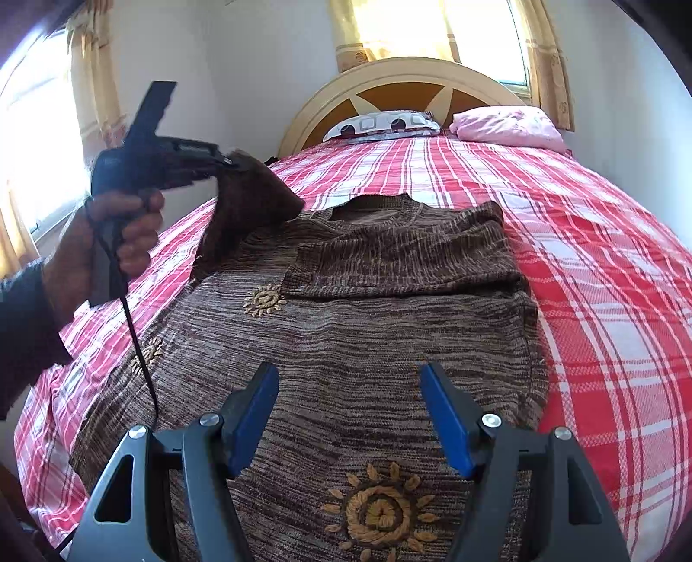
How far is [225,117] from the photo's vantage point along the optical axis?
5.447 ft

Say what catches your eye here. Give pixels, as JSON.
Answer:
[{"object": "thin black cable", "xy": [137, 346]}, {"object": "red-and-white plaid cover", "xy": [606, 268]}]

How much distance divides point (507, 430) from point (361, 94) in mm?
1867

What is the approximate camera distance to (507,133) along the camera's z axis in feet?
2.86

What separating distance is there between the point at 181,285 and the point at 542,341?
0.46m

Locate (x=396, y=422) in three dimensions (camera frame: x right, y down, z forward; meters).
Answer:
(0.027, 0.069, 0.133)

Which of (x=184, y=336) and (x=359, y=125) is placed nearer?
(x=184, y=336)

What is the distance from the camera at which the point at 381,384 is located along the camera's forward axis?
0.16m

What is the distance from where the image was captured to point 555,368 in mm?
129

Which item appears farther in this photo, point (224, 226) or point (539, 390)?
point (224, 226)

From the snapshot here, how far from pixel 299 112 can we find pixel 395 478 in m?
2.03

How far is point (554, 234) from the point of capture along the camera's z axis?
275mm

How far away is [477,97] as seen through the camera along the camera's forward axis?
3.710 ft

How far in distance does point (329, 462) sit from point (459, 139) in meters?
1.32

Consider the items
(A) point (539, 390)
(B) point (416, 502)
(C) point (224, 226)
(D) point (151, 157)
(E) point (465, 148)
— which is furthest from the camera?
(E) point (465, 148)

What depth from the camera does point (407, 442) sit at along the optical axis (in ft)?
0.40

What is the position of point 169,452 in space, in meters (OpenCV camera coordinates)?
(-0.053, 0.046, 0.055)

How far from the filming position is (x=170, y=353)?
0.23 m
